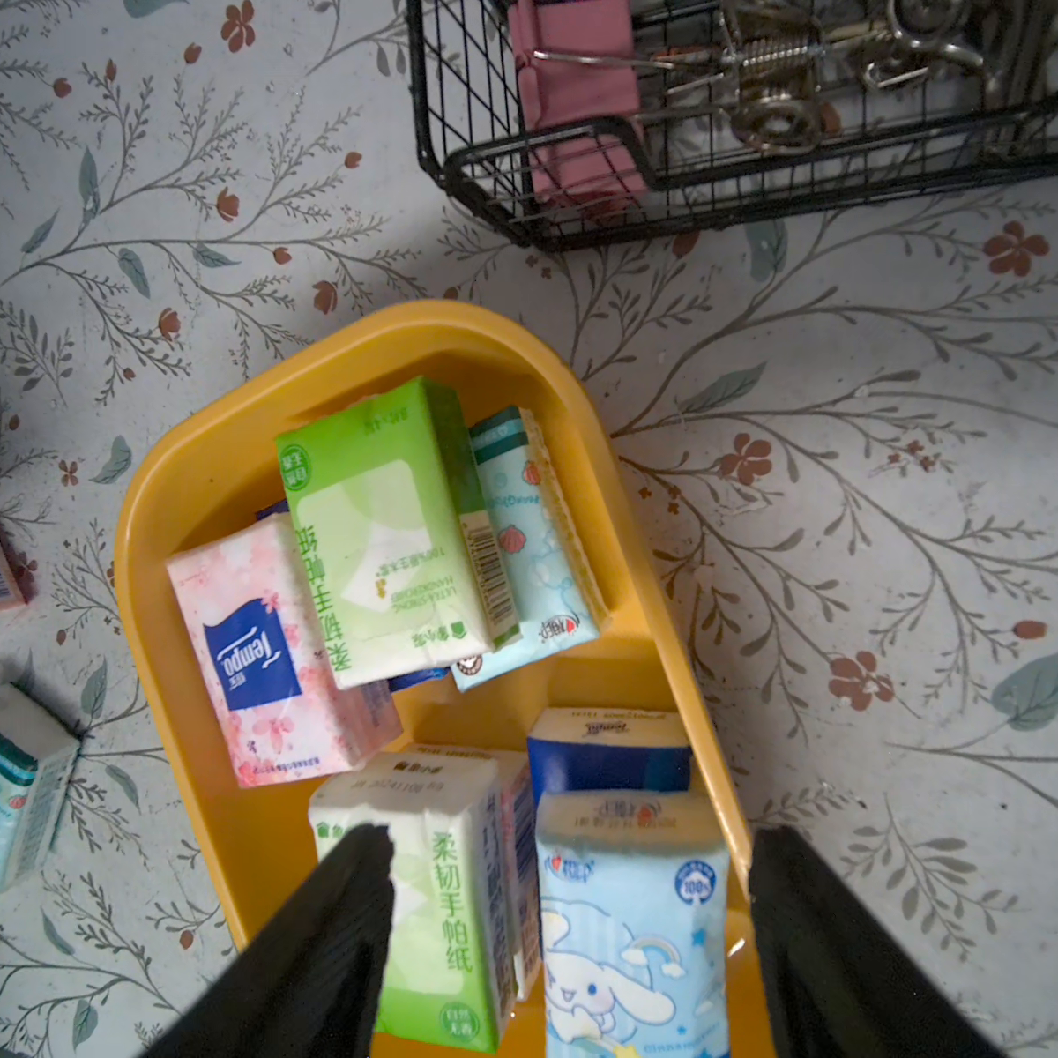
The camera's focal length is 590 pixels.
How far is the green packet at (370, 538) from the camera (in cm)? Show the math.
Physical size ≈ 5.5 cm
Edges: (302, 557), (485, 507)
Size in the image = √((485 - 302)² + (557 - 507)²) = 190 px
Depth = focal length · physical size / size in the image = 590 · 5.5 / 190 = 17.1 cm
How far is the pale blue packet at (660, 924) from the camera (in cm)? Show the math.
Physical size ≈ 5.0 cm
Edges: (542, 925), (725, 924)
Size in the image = √((725 - 542)² + (925 - 924)²) = 183 px
Depth = focal length · physical size / size in the image = 590 · 5.0 / 183 = 16.1 cm
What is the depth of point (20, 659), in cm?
30.7
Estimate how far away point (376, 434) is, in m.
0.166
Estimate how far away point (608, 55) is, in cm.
17.5
